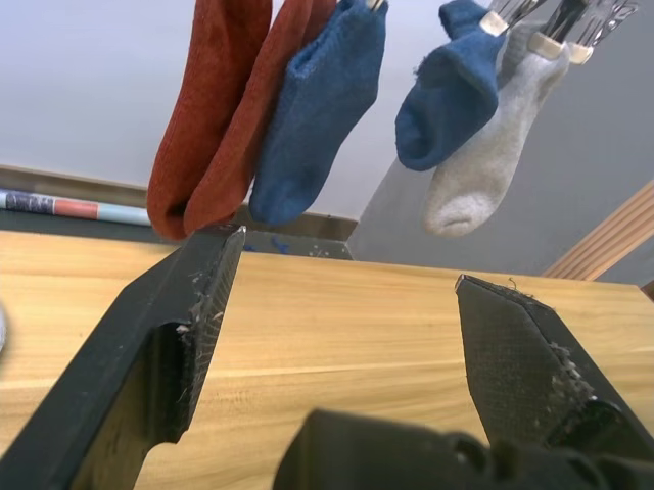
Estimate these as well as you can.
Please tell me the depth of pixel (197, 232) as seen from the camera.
0.086 metres
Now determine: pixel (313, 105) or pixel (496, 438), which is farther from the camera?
pixel (313, 105)
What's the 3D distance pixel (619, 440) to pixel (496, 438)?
0.025 metres
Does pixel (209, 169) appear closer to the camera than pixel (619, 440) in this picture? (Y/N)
N
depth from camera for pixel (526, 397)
0.073 metres
